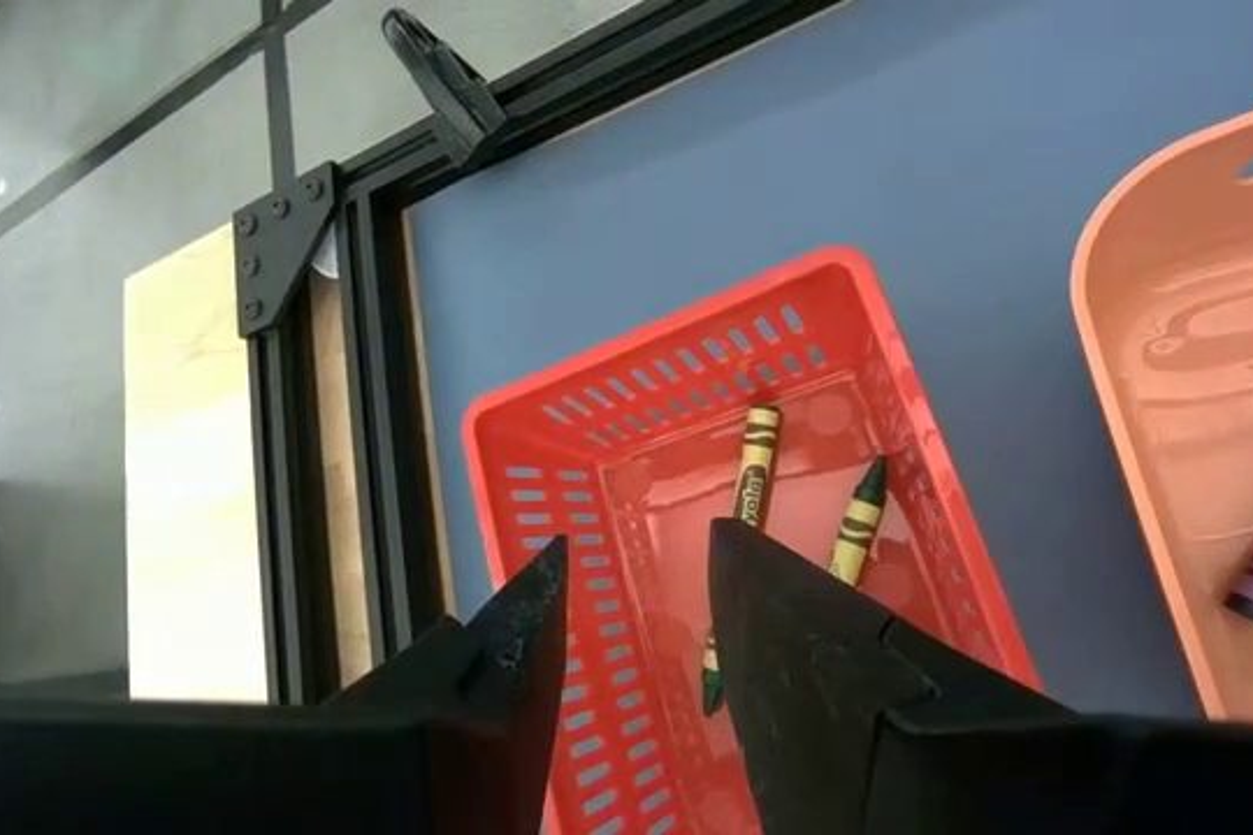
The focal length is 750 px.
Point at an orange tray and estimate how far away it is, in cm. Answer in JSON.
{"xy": [1179, 258], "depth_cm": 17.3}
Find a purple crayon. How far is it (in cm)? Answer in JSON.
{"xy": [1247, 601], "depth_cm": 16.5}
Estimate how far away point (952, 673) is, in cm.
6.2
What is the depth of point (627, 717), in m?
0.225
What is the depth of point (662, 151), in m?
0.262
